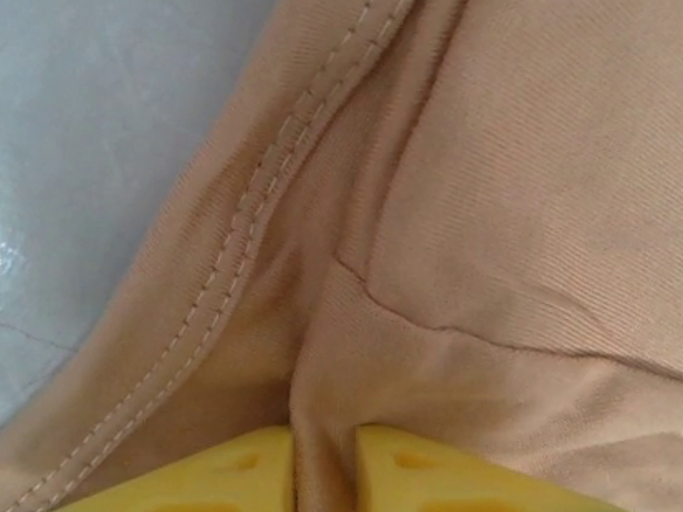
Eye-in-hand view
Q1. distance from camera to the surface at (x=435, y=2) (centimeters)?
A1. Roughly 7.6 centimeters from the viewpoint.

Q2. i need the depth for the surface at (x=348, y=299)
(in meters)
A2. Its depth is about 0.090 meters.

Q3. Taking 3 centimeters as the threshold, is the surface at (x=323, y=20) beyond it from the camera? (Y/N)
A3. Y

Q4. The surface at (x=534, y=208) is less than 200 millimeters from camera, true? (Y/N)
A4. Y

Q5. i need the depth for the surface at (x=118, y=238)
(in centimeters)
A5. Maybe 8.1 centimeters.

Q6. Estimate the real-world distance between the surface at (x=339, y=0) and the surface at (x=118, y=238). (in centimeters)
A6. I get 4.0 centimeters.

